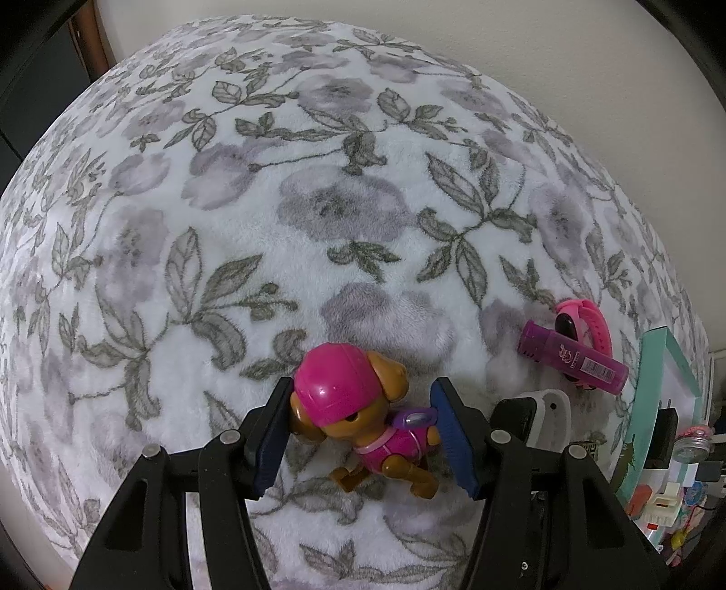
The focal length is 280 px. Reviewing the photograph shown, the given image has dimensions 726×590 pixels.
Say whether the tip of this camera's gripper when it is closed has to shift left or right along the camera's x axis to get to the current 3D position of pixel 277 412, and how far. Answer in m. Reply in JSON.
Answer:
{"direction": "left", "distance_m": 0.029}

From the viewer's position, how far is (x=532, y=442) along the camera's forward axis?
102 mm

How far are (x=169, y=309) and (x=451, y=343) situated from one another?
0.148 metres

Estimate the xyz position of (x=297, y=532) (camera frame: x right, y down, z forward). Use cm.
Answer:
(-3.2, 10.9, 10.4)

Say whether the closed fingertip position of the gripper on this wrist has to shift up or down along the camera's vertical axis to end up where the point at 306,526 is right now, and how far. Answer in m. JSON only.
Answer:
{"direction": "down", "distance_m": 0.070}

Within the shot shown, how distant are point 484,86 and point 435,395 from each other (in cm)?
31.8

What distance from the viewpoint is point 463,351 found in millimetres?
137

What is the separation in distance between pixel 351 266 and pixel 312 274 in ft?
0.065

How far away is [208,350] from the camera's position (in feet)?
0.393

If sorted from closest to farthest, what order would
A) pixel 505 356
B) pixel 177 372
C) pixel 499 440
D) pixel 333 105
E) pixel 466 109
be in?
pixel 499 440
pixel 177 372
pixel 505 356
pixel 333 105
pixel 466 109

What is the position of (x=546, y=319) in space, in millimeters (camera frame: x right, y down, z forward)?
(117, 5, 149)

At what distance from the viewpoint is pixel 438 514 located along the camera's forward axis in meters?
0.115

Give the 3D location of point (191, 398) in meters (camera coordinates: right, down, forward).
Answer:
(-0.083, 0.042, 0.113)

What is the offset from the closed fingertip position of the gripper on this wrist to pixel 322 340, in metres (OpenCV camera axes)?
(-0.018, -0.022, -0.002)

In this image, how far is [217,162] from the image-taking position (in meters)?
0.145

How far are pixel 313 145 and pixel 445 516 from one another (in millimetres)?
233

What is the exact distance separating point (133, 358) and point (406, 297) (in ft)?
0.497

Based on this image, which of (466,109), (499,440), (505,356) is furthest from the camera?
(466,109)

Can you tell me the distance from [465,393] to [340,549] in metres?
0.106

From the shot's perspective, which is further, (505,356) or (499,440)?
(505,356)

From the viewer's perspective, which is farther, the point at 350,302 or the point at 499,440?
the point at 350,302

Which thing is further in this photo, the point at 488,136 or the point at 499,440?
the point at 488,136

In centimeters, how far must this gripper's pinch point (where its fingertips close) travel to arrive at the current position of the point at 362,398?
4.0

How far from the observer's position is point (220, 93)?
16.4 centimetres

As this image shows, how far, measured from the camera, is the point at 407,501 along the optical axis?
0.115 metres

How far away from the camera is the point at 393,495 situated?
115mm

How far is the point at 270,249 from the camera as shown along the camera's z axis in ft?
0.446
